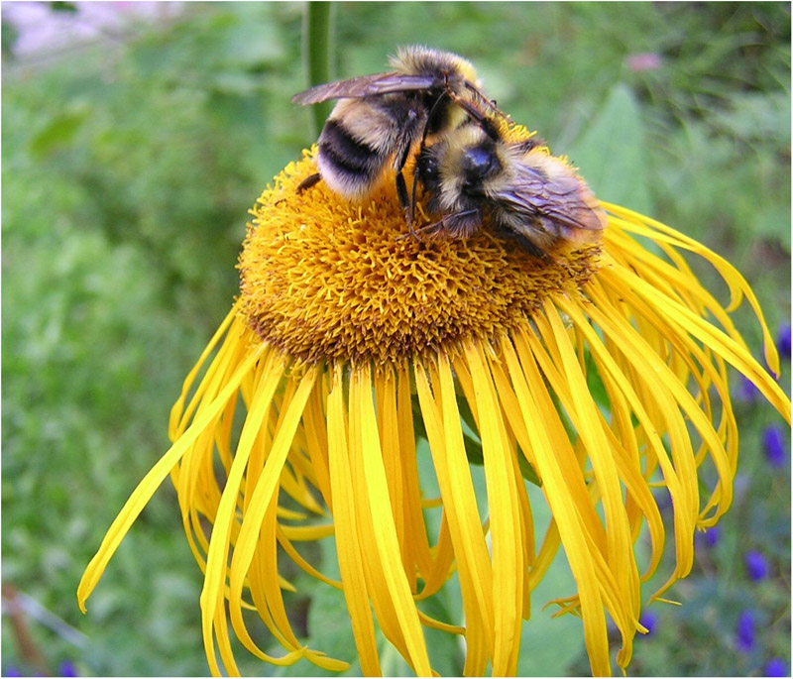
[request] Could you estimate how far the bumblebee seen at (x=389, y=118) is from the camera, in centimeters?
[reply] Looking through the camera, the bumblebee seen at (x=389, y=118) is about 9.3 cm away.
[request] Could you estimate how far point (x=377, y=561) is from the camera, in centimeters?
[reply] Looking through the camera, point (x=377, y=561) is about 9.0 cm away.
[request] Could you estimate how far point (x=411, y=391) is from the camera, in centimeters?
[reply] Looking through the camera, point (x=411, y=391) is about 9.7 cm away.
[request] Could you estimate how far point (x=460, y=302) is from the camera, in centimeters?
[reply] Looking through the camera, point (x=460, y=302) is about 9.5 cm away.
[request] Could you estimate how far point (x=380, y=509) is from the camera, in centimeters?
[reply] Looking through the camera, point (x=380, y=509) is about 9.0 cm away.
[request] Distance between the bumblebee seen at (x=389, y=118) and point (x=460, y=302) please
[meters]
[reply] The segment joining the bumblebee seen at (x=389, y=118) and point (x=460, y=302) has a length of 0.016 m.
